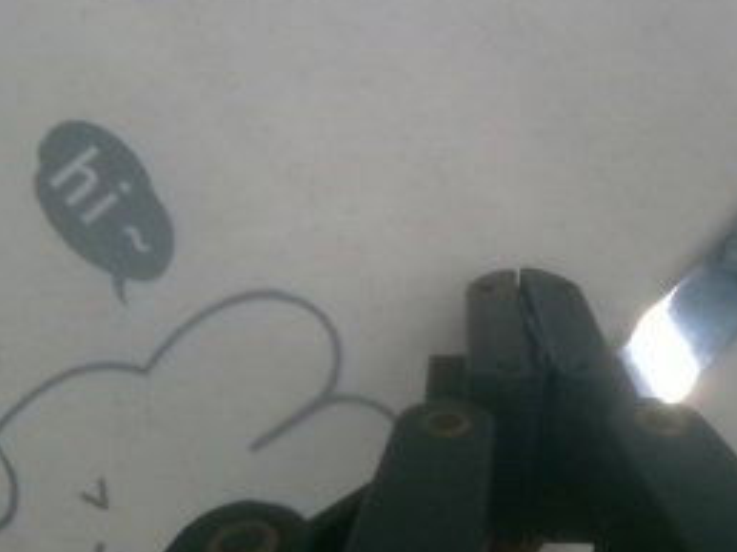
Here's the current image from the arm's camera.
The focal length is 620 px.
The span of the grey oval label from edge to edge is 1.9 cm.
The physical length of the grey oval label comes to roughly 3.3 cm.
